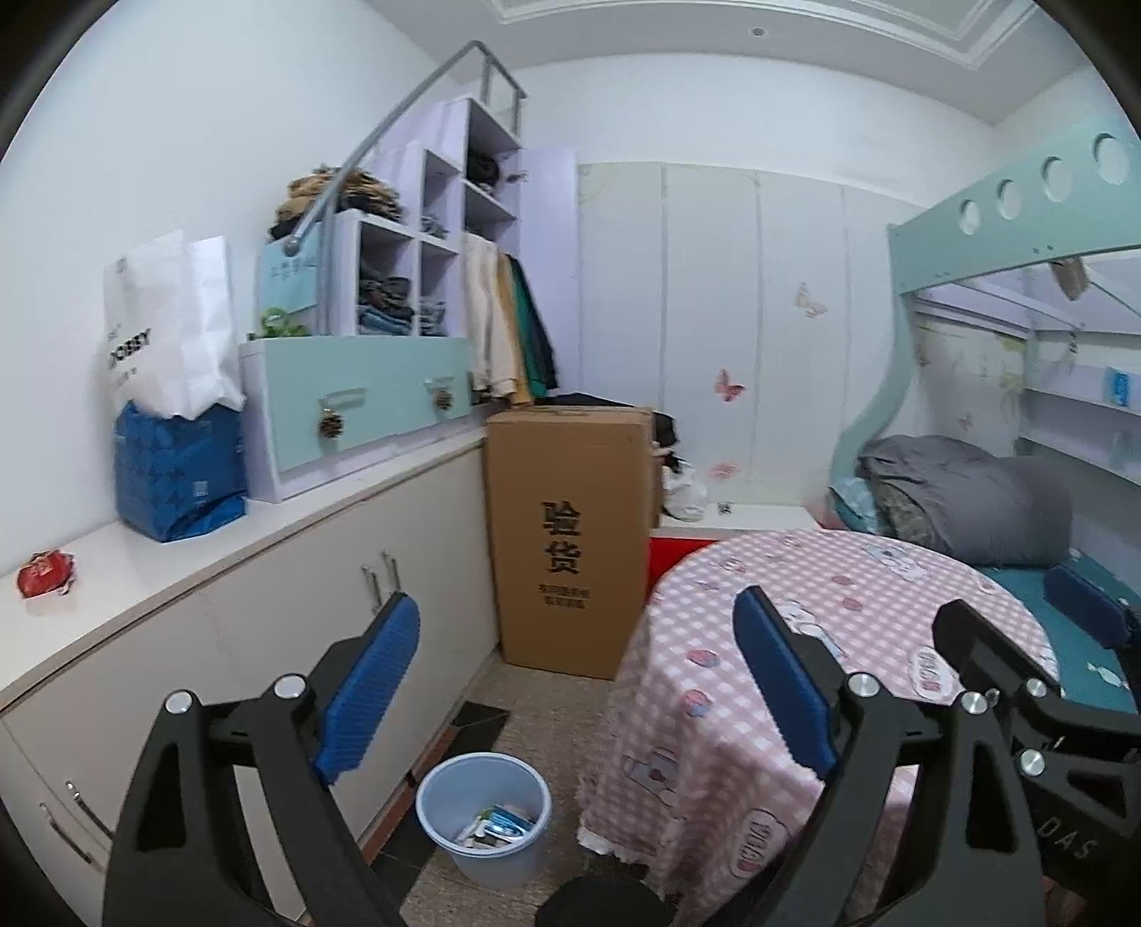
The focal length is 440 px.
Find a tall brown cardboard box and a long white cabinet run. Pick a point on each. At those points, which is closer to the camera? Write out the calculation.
Tall brown cardboard box: at (570, 541), depth ≈ 120.8 cm
Long white cabinet run: at (284, 570), depth ≈ 54.8 cm
Comparison: 54.8 < 120.8
Closer: long white cabinet run
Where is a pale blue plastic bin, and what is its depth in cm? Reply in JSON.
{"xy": [485, 811], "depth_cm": 73.4}
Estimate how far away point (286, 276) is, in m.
0.803
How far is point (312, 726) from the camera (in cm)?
6.2
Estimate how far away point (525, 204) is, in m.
1.557
